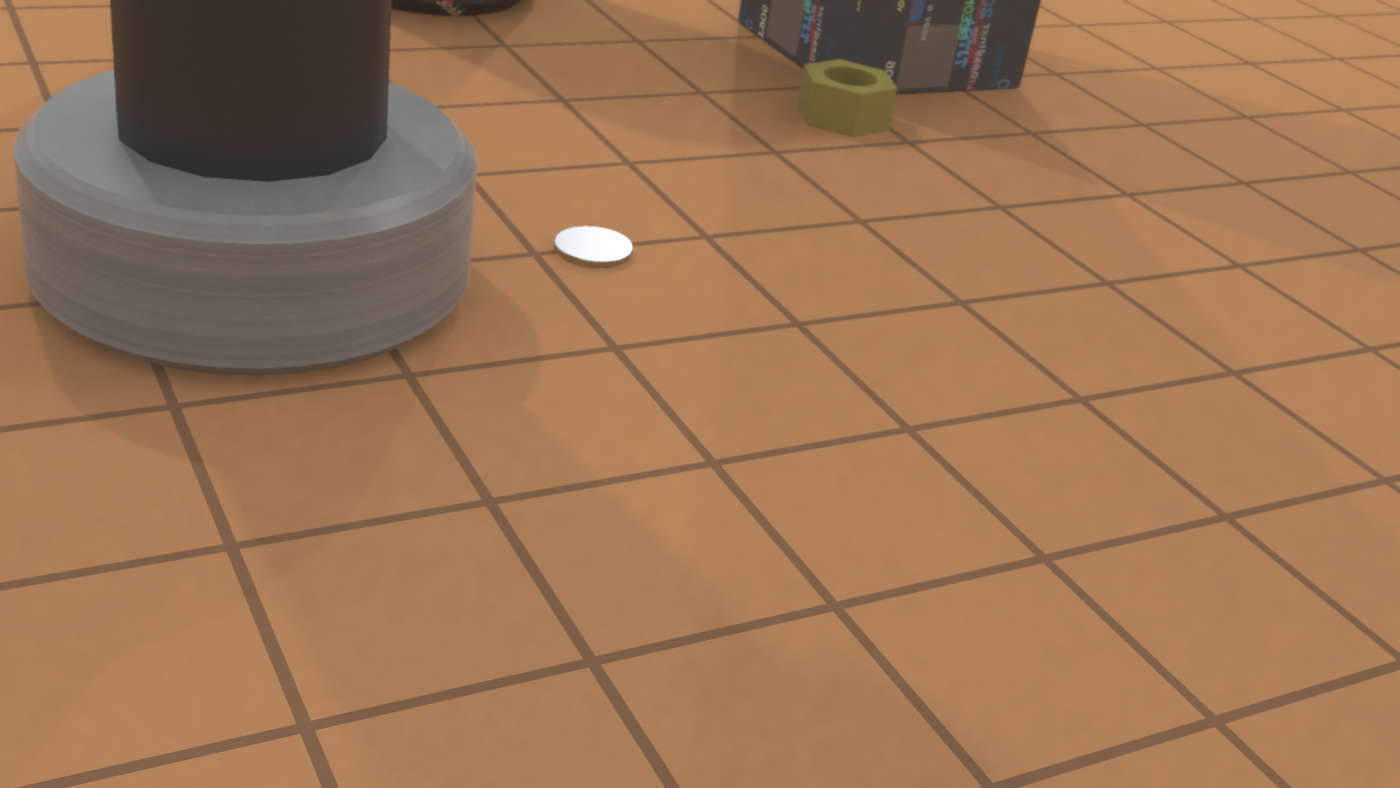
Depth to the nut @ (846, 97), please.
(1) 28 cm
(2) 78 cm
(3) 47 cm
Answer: (3)
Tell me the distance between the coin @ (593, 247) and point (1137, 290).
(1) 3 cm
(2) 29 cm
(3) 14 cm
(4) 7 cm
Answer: (3)
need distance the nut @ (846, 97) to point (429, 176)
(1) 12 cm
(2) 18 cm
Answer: (2)
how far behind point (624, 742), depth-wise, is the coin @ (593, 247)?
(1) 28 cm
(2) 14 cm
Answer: (2)
